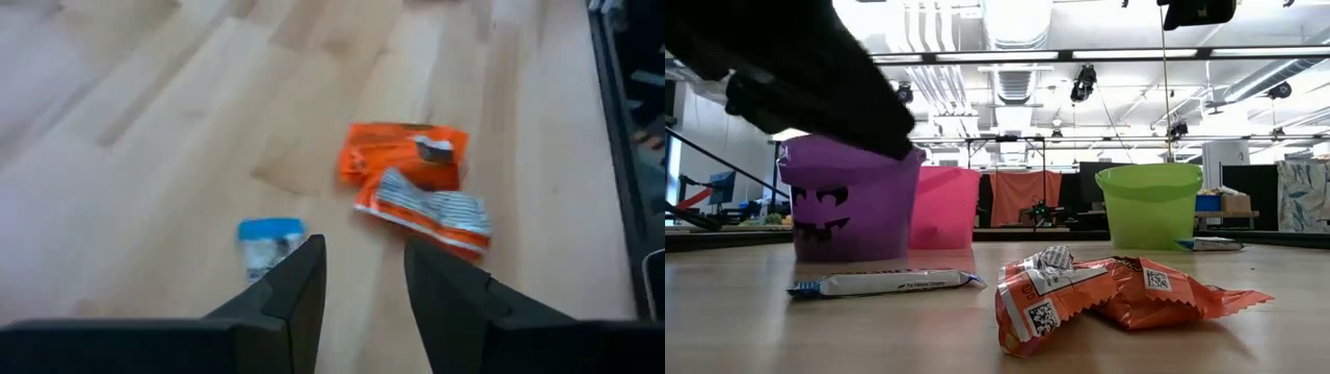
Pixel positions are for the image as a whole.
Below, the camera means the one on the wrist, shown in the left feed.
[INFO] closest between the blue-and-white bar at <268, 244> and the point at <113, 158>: the blue-and-white bar at <268, 244>
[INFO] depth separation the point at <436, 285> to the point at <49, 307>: 7.8 cm
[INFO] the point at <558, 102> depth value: 26.6 cm
